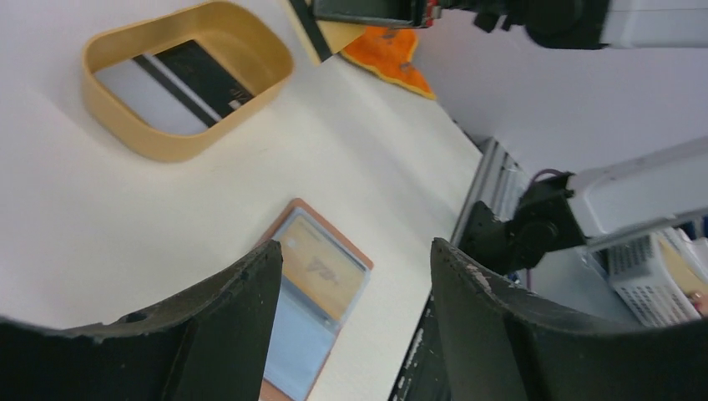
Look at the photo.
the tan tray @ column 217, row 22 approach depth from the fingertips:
294 millimeters
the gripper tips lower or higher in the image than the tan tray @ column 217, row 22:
Lower
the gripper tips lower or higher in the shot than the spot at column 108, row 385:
Higher
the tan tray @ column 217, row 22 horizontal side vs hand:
Left
